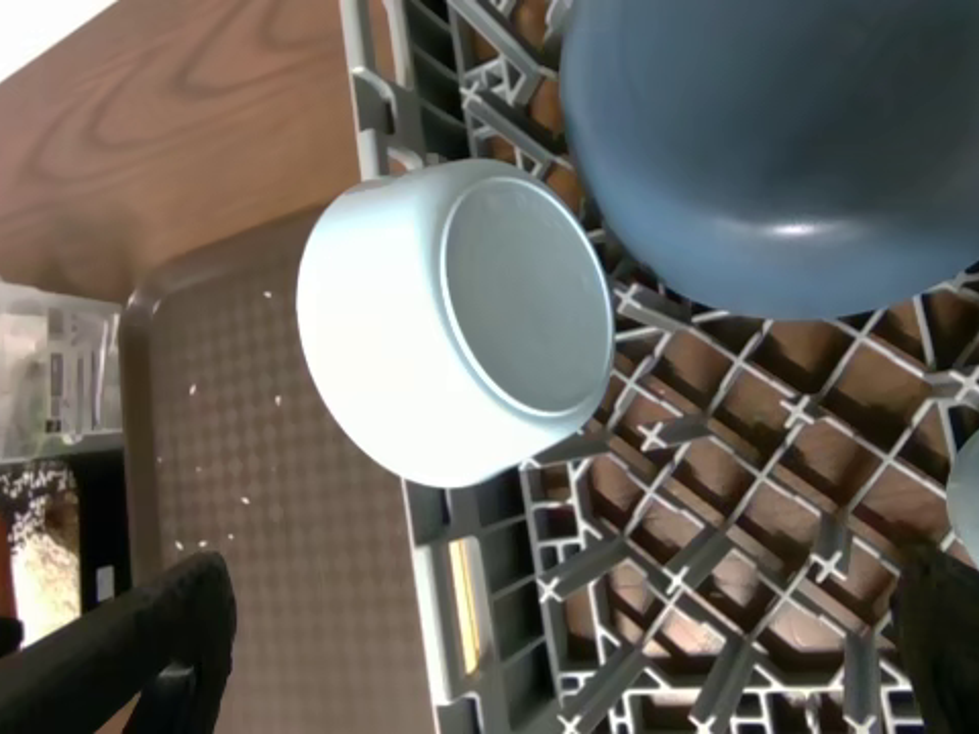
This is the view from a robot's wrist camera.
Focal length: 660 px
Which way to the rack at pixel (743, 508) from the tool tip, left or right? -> Hmm, right.
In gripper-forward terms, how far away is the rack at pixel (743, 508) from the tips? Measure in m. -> Around 0.186m to go.
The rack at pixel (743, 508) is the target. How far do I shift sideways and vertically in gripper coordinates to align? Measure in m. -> Move the gripper 0.081m right and 0.122m down.
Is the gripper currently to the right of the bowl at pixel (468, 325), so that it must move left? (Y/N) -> Y.
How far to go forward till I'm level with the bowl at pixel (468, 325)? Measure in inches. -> 4.1in forward.
